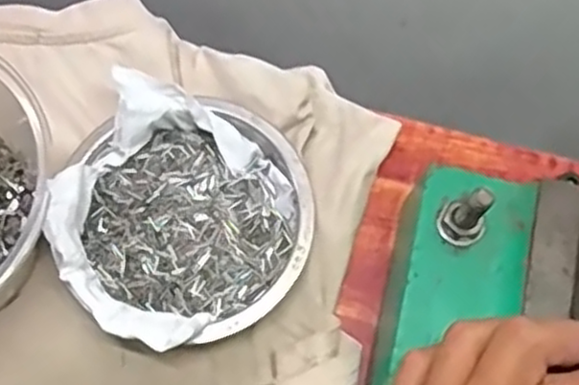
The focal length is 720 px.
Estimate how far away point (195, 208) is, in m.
0.331
